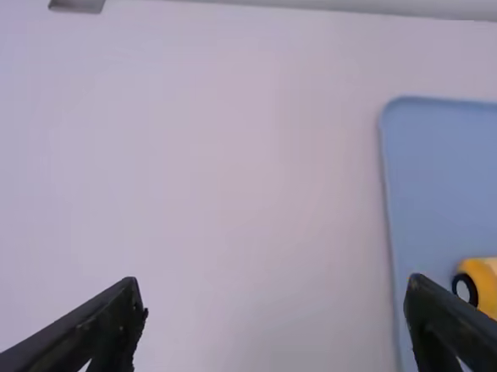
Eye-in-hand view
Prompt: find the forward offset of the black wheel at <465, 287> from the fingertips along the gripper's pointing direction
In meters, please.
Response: The black wheel at <465, 287> is 0.126 m ahead.

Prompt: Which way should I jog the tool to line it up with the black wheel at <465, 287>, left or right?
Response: Right, judging by the image.

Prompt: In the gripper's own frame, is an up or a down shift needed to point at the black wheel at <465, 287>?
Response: It's down.

